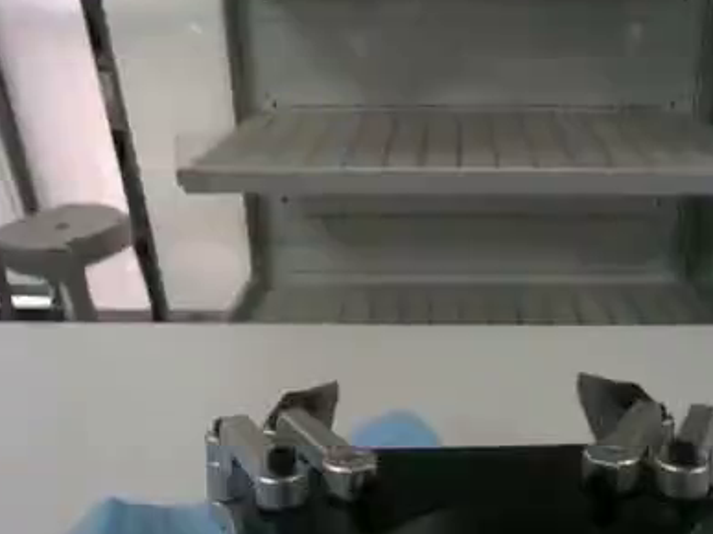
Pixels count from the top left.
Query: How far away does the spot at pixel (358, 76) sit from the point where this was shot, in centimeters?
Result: Around 120.6 centimeters.
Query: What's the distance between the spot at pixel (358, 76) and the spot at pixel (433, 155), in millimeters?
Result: Looks like 349 millimeters.
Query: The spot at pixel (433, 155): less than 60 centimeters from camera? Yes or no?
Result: No
